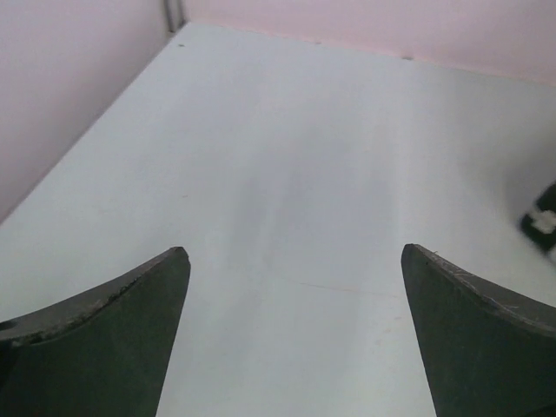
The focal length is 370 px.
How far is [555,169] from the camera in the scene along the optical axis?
394 millimetres

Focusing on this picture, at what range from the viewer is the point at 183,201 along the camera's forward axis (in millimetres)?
361

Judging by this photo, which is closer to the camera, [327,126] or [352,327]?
[352,327]

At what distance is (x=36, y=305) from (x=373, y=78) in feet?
1.48

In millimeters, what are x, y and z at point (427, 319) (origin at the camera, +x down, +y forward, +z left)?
(35, 117, -48)

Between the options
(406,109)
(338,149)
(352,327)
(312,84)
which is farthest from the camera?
(312,84)

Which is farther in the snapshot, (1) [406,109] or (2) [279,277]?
(1) [406,109]

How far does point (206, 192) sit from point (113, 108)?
0.18m

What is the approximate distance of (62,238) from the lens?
1.098 ft

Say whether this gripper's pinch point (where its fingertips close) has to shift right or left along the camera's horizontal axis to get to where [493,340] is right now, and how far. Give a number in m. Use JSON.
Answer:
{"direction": "right", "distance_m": 0.040}

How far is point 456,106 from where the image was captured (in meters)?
0.46

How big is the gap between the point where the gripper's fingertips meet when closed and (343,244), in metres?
0.19

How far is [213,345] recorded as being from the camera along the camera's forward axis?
0.28 m

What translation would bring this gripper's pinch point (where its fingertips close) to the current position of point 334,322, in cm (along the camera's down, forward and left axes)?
(7.0, 13.8, -3.8)

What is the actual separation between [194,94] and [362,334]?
0.35 meters

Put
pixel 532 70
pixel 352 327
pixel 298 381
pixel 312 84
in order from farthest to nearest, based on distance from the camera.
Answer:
pixel 532 70 > pixel 312 84 > pixel 352 327 > pixel 298 381

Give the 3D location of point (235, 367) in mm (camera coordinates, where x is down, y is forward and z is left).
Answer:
(113, 266, 30)

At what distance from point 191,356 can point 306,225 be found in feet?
0.48

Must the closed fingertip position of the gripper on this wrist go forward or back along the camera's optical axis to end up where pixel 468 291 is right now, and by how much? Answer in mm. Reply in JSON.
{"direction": "back", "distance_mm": 58}

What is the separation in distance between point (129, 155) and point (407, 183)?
0.957 ft

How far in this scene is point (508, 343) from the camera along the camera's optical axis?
0.233 feet

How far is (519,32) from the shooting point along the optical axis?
1.604ft

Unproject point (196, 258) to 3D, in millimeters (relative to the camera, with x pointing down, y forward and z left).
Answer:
(43, 323, 69)

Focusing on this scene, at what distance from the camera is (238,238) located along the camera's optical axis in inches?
13.23

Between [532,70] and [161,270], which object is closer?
[161,270]

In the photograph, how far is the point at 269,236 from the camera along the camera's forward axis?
337 mm

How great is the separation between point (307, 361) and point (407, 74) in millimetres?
412
